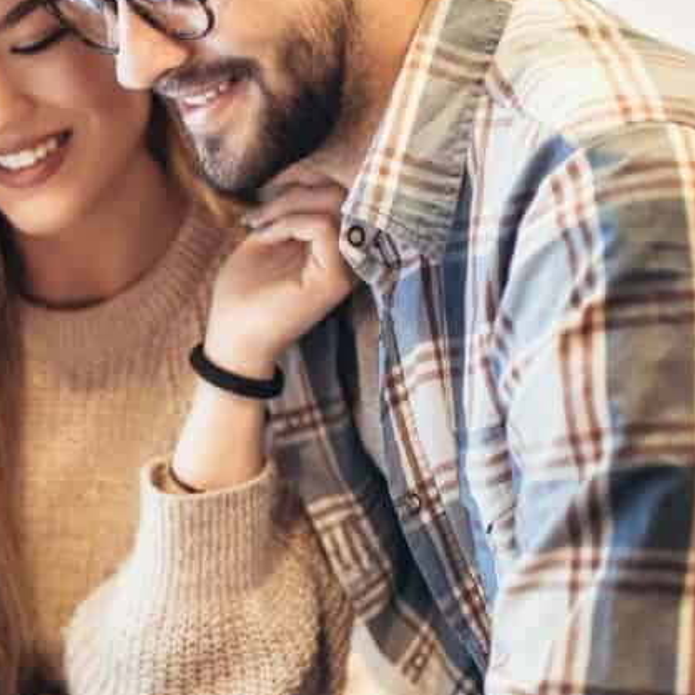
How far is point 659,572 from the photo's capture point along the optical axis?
3.48 feet

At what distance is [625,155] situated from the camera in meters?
1.10

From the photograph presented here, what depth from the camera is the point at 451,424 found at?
1318 millimetres

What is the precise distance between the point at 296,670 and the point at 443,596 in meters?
0.25

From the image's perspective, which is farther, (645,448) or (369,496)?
(369,496)

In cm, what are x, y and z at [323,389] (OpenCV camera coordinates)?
(-2, 3, 153)

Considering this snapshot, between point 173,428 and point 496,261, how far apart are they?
66 centimetres

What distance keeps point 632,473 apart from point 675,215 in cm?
13

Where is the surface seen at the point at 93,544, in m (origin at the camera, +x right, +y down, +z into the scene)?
(-0.23, 0.18, 1.85)

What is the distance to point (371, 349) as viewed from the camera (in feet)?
4.84

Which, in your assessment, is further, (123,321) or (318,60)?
(123,321)

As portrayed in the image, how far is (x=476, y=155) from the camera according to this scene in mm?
1249

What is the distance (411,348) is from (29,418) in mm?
624

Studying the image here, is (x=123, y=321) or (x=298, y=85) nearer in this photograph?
(x=298, y=85)

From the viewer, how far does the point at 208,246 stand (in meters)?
1.83

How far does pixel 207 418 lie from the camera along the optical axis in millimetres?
1562

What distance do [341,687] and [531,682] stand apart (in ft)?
2.08

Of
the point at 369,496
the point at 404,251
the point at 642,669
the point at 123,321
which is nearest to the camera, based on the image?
the point at 642,669

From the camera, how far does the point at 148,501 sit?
160 centimetres

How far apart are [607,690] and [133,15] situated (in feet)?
1.82

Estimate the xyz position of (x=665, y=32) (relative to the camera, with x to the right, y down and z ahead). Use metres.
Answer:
(0.53, -0.53, 3.58)

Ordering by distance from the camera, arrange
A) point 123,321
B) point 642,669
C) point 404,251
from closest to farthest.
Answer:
point 642,669
point 404,251
point 123,321

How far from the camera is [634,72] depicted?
1176mm
